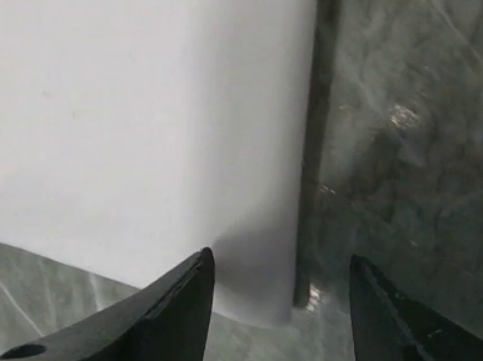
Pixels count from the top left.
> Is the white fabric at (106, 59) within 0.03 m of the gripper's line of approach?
No.
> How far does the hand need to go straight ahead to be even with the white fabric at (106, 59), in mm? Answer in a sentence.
The approach depth from the fingertips to the white fabric at (106, 59) is about 68 mm.
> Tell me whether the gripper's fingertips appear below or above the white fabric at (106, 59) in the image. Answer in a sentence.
In the image, the gripper's fingertips are below the white fabric at (106, 59).
